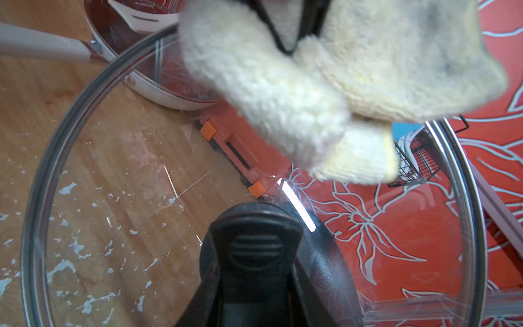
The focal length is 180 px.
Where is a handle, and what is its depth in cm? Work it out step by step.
Position in the image: (40, 40)
Endpoints: (43, 59), (46, 33)
Apparent size = √((46 − 43)² + (59 − 33)²) = 26 px
Actual size ≈ 3.2 cm
Depth = focal length × actual size / apparent size = 180 × 3.2 / 26 = 22.2 cm
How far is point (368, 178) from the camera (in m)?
0.10
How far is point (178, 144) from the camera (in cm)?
41.5
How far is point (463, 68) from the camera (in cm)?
7.4
